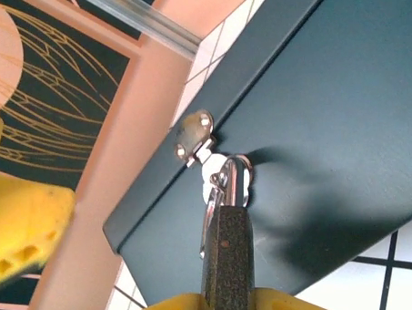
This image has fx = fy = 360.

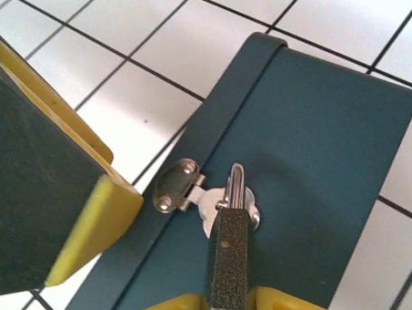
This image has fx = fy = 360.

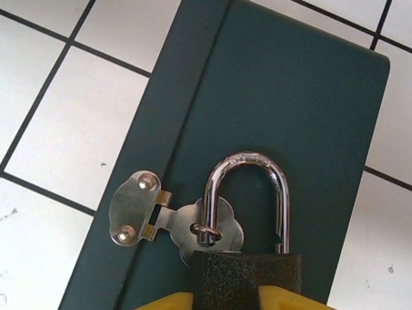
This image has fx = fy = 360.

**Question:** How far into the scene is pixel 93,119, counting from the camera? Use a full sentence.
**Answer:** Along the camera's viewing axis, pixel 93,119 is 9.6 inches out.

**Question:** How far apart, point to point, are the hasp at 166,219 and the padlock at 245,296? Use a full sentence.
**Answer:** As the crow flies, the hasp at 166,219 to the padlock at 245,296 is 1.3 inches.

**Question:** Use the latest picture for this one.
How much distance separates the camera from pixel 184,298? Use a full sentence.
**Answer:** The range from the camera to pixel 184,298 is 3.3 inches.

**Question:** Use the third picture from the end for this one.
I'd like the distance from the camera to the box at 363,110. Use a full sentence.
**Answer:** From where the picture was taken, the box at 363,110 is about 3.6 inches away.

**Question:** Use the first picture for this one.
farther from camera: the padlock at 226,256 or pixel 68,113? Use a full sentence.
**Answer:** Between the padlock at 226,256 and pixel 68,113, the one lying at greater depth is pixel 68,113.

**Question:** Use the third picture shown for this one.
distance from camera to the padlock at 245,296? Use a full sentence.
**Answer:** Measured from the camera, the padlock at 245,296 is 3.5 inches away.

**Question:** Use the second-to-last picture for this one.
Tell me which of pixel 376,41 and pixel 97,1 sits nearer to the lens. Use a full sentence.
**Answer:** Of pixel 376,41 and pixel 97,1, the camera is closer to pixel 376,41.

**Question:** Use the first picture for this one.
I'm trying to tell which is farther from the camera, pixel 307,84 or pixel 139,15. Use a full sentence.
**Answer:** Of pixel 307,84 and pixel 139,15, the one farther from the camera is pixel 139,15.

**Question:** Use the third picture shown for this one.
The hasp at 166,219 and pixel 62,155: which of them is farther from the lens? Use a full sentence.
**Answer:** Given the hasp at 166,219 and pixel 62,155, the farther one from the lens is pixel 62,155.

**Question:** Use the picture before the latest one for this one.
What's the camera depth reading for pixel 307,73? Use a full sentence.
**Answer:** The camera sees pixel 307,73 at a depth of 5.8 inches.

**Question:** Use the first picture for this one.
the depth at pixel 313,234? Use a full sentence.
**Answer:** Pixel 313,234 is at a depth of 4.0 inches.

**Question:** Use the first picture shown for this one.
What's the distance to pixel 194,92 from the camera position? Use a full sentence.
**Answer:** Pixel 194,92 has a depth from the camera of 25.6 inches.

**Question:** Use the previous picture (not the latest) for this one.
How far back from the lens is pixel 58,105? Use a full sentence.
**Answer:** Pixel 58,105 is at a depth of 5.5 inches.

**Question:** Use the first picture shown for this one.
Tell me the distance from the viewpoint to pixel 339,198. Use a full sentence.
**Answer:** The camera is separated from pixel 339,198 by 3.8 inches.

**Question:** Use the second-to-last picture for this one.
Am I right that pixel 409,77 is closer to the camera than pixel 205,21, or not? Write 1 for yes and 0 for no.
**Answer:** 1

